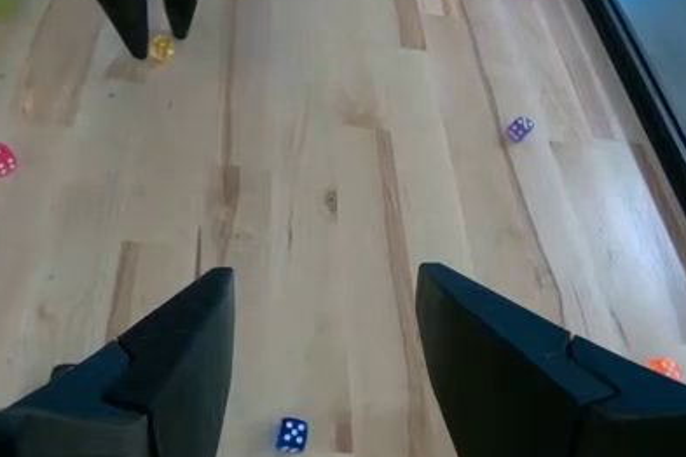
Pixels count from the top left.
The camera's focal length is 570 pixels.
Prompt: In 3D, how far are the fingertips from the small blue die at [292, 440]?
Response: Distance is 191 mm.

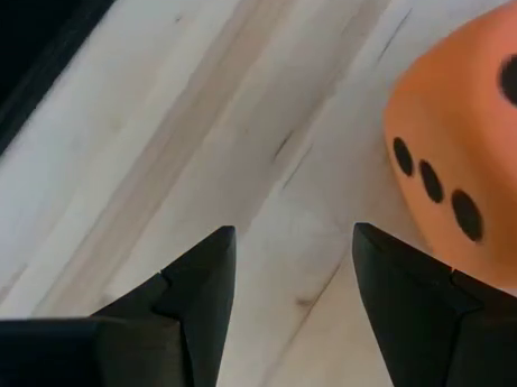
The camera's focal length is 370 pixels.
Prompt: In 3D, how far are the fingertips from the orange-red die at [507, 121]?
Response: Distance is 63 mm.

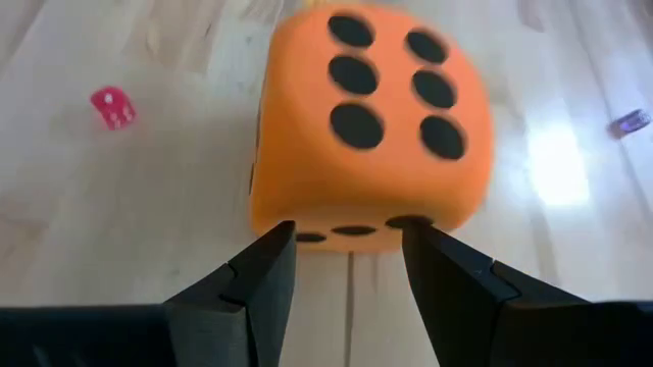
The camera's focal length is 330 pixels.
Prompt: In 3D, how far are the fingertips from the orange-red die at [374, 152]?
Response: Distance is 31 mm.

